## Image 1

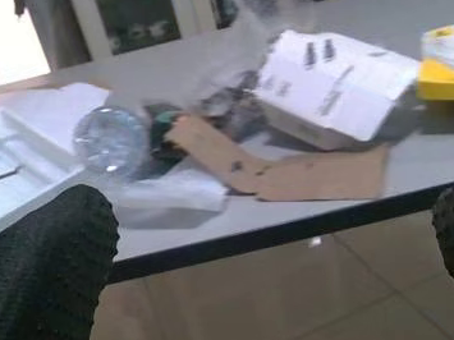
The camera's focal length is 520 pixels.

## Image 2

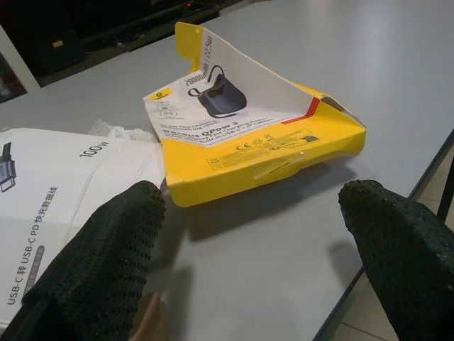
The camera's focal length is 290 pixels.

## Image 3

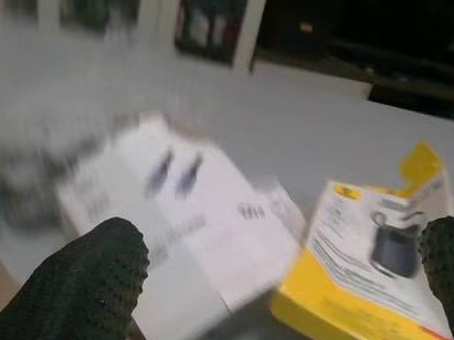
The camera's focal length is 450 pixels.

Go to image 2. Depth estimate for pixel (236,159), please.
14.0cm.

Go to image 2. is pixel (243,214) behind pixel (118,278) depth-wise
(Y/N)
Y.

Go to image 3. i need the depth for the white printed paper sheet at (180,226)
22.7cm.

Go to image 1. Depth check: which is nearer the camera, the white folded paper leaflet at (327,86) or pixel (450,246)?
Pixel (450,246).

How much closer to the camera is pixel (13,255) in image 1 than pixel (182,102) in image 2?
15.7cm.

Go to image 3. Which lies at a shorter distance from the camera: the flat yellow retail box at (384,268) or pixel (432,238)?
Pixel (432,238).

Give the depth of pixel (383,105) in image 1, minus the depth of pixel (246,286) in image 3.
16.7cm.

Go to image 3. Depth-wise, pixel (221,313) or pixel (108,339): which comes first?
Pixel (108,339).

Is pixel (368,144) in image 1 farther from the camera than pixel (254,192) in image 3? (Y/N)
Y.

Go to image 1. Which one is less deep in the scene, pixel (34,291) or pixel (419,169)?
Pixel (34,291).

